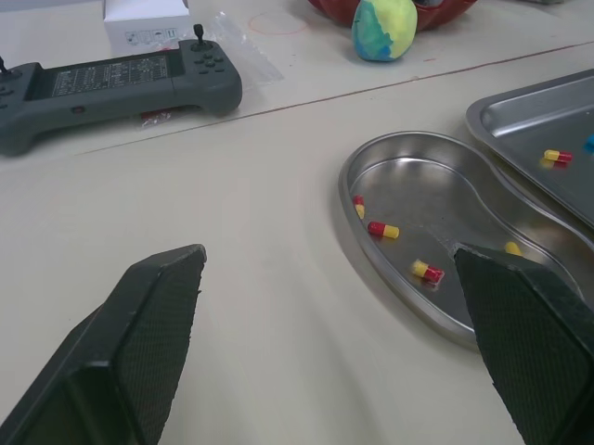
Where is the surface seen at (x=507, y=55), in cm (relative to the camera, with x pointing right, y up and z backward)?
(24.0, 19.6, -41.3)

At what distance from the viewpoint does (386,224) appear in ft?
0.79

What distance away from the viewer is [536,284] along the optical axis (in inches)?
2.73

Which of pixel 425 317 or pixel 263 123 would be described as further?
pixel 263 123

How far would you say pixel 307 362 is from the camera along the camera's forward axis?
0.574ft

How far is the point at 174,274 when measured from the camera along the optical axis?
7.9 cm

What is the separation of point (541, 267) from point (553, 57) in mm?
455

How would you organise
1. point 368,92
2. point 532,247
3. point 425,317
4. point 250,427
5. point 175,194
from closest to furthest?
1. point 250,427
2. point 425,317
3. point 532,247
4. point 175,194
5. point 368,92

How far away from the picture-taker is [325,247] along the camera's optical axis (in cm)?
22.4

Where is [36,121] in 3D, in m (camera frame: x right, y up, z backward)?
(-0.208, 0.083, -0.286)

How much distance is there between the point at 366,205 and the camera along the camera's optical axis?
25.1 cm

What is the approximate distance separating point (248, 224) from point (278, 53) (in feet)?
0.90

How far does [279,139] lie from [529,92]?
0.729ft

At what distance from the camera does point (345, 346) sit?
0.18 meters

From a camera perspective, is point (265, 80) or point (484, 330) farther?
point (265, 80)

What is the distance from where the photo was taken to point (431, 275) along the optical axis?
20.8 centimetres

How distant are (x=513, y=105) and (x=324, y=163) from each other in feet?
0.58

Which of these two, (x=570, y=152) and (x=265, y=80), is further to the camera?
(x=265, y=80)

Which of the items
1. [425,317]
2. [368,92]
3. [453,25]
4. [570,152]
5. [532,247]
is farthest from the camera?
[453,25]

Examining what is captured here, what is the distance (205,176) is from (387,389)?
0.624 feet

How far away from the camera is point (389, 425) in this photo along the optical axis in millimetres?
155

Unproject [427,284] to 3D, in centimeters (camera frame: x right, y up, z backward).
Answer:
(7.4, -3.4, -20.9)

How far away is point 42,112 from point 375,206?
268 mm
